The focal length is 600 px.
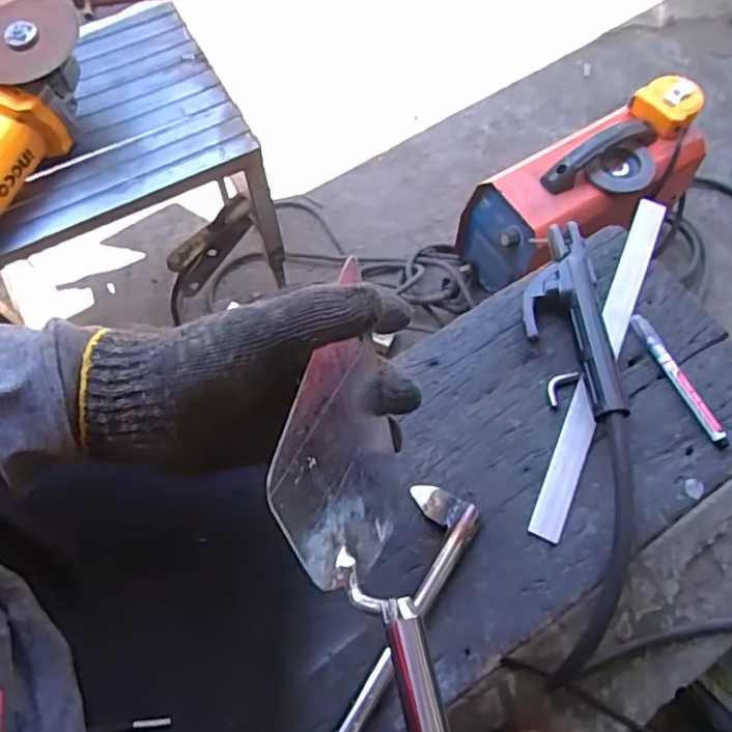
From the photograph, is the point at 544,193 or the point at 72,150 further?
the point at 544,193

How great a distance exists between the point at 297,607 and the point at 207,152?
17.54 inches

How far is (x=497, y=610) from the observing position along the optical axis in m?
0.46

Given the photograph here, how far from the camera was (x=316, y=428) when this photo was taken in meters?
0.30

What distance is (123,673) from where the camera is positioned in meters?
0.35

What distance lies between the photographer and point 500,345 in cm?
55.0

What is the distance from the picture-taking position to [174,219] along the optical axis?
108.0 centimetres

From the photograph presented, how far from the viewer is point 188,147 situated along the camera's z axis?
624mm

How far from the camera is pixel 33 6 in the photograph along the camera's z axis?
55.3 cm

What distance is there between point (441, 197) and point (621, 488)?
0.73m

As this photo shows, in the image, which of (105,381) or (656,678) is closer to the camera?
(105,381)

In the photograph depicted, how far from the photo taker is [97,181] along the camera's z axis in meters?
0.61

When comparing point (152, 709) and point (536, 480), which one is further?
point (536, 480)

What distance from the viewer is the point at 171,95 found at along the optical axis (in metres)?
0.66

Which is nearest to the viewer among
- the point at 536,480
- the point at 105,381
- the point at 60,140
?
the point at 105,381

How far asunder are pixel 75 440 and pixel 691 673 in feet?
2.48

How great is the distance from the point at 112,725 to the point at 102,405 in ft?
0.61

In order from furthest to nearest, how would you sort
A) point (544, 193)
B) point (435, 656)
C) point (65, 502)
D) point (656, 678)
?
1. point (544, 193)
2. point (656, 678)
3. point (435, 656)
4. point (65, 502)

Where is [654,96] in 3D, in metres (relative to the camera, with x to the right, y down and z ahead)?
(0.401, -0.373, 0.833)

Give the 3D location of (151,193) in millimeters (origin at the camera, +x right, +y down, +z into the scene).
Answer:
(-217, -175, 608)

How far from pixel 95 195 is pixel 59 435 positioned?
1.282 ft

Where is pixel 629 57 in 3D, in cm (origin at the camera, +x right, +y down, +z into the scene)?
(53.0, -61.9, 120.6)

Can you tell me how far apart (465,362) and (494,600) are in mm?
201
